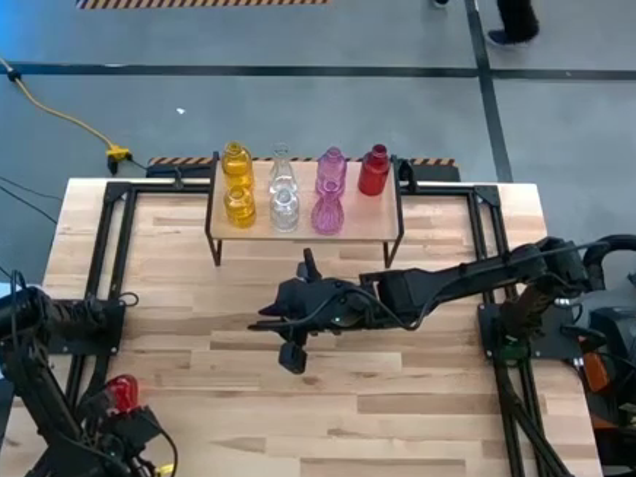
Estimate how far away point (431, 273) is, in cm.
66.1
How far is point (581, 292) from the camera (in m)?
0.674
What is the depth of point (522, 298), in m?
0.840
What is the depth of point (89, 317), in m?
0.903
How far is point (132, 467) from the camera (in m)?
0.819
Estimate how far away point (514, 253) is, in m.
0.645
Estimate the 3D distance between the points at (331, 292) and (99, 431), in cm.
51.6
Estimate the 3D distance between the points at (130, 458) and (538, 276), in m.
0.731
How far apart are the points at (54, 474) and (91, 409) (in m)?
0.189
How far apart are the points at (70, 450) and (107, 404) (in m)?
0.182
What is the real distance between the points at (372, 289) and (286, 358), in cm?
16.2
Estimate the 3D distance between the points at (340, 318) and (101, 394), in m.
0.472
